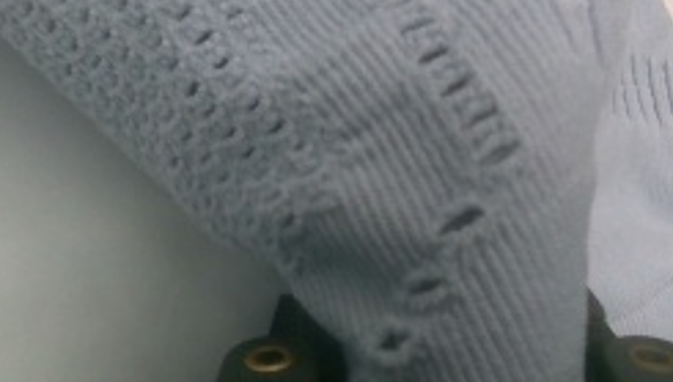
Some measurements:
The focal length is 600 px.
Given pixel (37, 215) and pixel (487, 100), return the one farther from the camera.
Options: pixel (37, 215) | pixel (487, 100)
pixel (37, 215)
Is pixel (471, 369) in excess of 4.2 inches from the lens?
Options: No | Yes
No
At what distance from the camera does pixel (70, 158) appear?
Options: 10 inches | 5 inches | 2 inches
5 inches
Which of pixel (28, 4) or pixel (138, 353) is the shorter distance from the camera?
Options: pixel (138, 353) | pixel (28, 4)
pixel (28, 4)
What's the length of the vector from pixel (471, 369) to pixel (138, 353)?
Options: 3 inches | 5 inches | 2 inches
3 inches
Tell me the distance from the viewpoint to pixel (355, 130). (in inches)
3 inches
